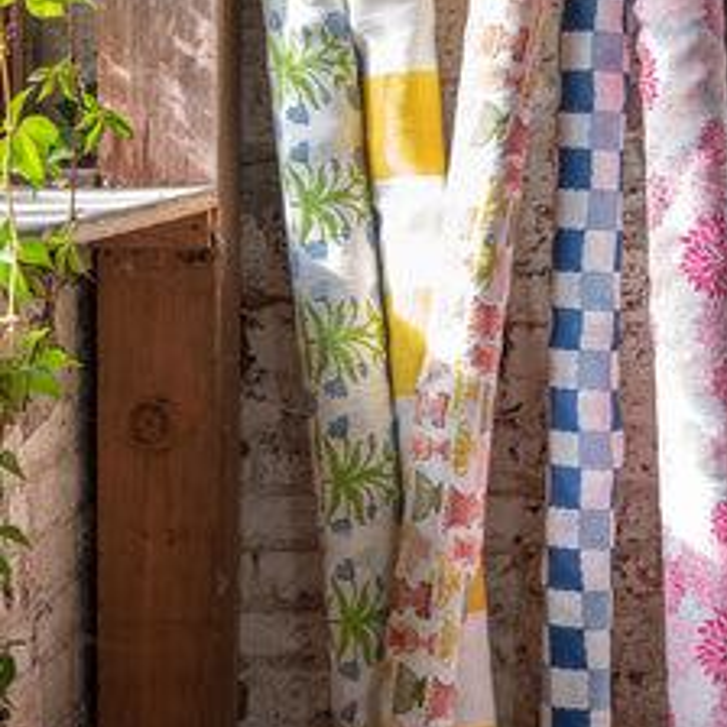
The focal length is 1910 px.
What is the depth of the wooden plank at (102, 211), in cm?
236.9
